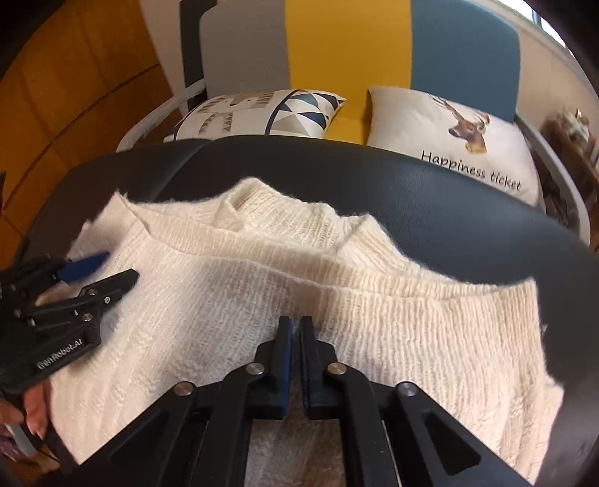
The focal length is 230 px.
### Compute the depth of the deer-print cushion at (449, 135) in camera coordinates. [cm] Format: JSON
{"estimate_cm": 37.1}

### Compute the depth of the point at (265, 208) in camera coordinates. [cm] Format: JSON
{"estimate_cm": 17.5}

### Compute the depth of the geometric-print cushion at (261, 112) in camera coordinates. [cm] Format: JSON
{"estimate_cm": 48.6}

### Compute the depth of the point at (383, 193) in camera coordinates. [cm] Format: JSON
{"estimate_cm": 19.8}

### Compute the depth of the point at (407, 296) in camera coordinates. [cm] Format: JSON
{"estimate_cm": 12.9}

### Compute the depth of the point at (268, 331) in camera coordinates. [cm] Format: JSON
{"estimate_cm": 12.3}

